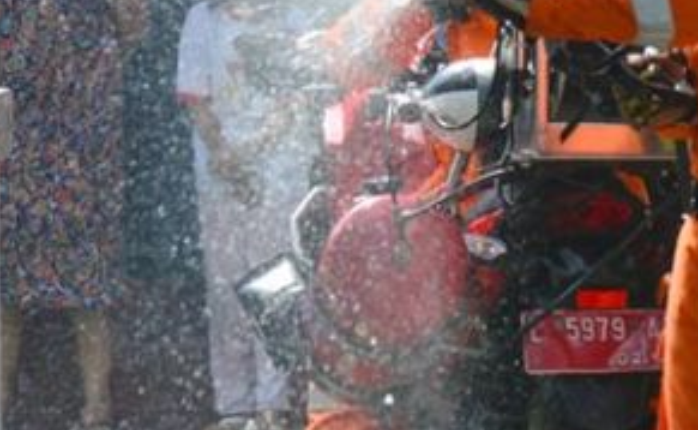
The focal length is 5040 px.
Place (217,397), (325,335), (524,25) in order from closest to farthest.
(524,25)
(325,335)
(217,397)

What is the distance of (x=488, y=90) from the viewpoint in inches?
358

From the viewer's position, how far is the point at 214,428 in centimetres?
1330

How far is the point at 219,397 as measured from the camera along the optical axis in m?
13.4

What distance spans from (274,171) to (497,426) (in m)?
4.23

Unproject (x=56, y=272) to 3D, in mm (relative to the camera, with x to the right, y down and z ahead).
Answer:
(-782, 154, 13476)

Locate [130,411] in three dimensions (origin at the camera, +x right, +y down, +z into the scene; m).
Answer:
(-0.60, 0.54, 13.84)

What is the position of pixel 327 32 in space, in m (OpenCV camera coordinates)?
(-0.04, -0.36, 10.05)

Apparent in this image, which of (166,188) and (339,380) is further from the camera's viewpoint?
(166,188)

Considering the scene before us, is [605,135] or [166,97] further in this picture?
[166,97]

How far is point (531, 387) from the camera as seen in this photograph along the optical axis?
9.30 meters

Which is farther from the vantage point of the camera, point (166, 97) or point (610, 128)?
point (166, 97)

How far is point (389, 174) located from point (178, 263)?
4.59 m

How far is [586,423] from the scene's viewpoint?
898cm

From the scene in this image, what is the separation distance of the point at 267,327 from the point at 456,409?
0.65m

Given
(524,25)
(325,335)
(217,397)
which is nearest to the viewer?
(524,25)

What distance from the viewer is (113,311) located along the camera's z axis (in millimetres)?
14024

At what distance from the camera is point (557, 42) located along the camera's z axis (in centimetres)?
846

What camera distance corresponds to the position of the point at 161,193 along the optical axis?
14143 millimetres

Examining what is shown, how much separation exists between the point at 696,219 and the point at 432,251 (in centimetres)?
106

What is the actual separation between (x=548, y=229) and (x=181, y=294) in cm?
518

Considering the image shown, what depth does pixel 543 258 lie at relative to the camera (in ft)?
30.0

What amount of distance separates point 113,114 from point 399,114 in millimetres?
4132
